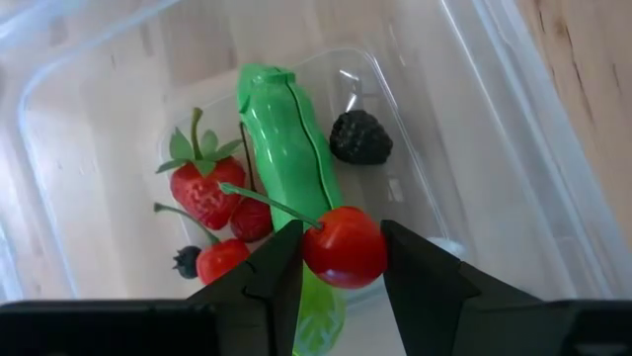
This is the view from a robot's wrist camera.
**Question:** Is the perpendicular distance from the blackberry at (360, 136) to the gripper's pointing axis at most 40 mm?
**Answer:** yep

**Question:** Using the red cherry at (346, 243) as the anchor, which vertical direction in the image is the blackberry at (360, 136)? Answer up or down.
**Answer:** up

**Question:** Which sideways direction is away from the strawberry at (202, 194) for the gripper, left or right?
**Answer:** right

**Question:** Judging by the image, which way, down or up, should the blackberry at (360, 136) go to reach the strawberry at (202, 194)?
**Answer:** down

